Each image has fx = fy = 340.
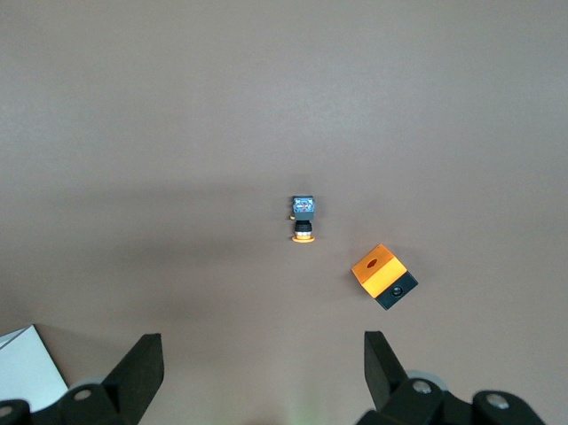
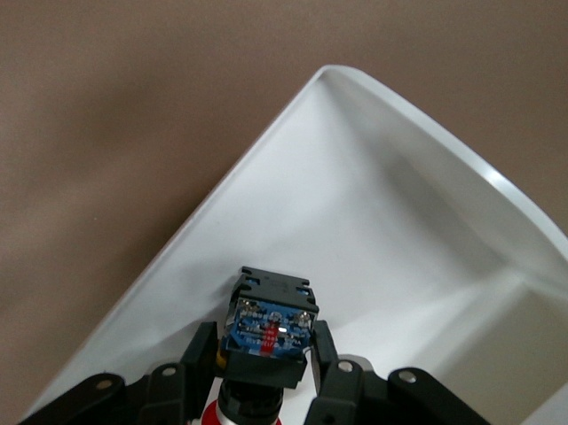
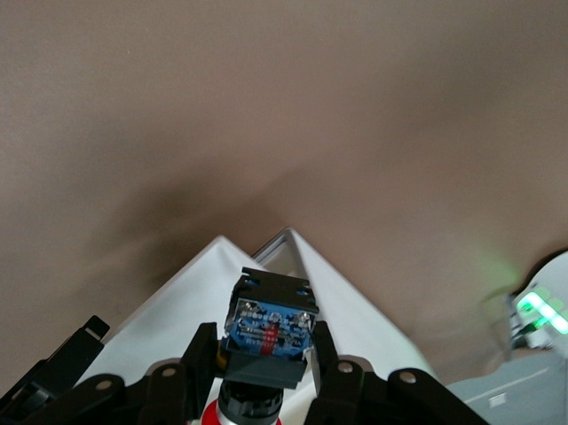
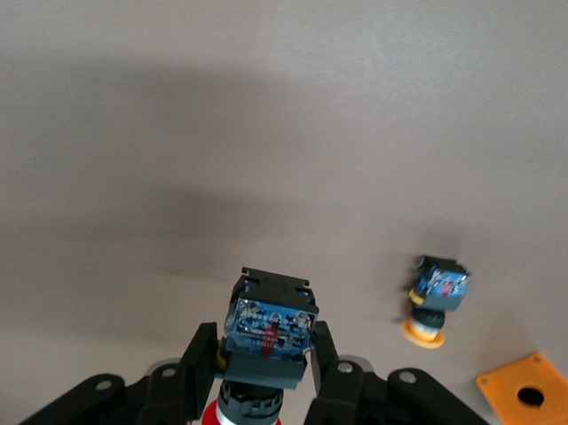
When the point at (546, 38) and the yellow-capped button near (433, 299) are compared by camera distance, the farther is the yellow-capped button near (433, 299).
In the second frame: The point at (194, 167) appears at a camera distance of 28.4 cm.
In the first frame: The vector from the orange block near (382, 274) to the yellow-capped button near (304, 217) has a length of 15.5 cm.
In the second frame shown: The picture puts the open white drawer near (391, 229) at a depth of 16.9 cm.
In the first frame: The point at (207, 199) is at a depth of 58.7 cm.
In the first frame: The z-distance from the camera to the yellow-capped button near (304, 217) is 57.3 cm.
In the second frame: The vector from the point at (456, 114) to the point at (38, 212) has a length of 36.7 cm.
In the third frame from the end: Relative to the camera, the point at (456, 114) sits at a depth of 30.9 cm.
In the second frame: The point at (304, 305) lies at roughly 14.2 cm from the camera.
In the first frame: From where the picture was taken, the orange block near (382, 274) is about 55.1 cm away.
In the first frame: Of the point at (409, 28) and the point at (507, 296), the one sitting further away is the point at (507, 296).
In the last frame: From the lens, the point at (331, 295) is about 32.4 cm away.
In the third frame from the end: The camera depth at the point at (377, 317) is 18.2 cm.
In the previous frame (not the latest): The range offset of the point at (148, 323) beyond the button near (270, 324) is 14.2 cm.
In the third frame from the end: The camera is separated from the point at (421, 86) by 29.6 cm.
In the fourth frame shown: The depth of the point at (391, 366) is 35.9 cm.
